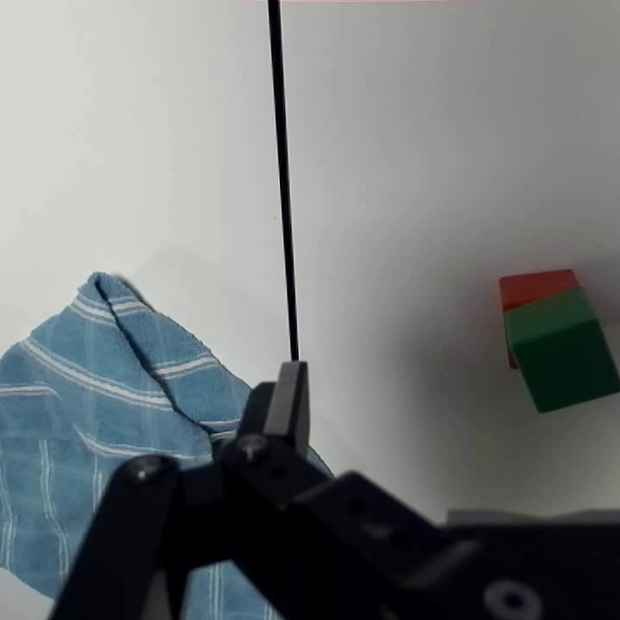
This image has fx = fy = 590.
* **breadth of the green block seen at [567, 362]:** 4.8 centimeters
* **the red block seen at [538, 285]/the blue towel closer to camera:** the red block
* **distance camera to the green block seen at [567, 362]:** 32.9 centimeters
